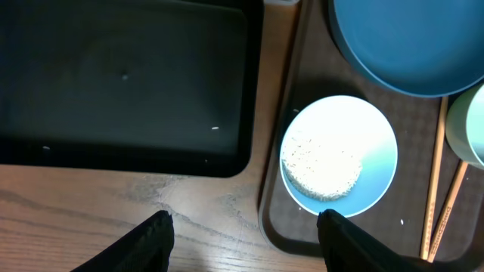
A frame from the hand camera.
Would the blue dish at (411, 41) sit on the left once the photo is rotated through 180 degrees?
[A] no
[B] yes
B
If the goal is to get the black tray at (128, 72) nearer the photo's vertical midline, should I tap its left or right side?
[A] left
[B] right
A
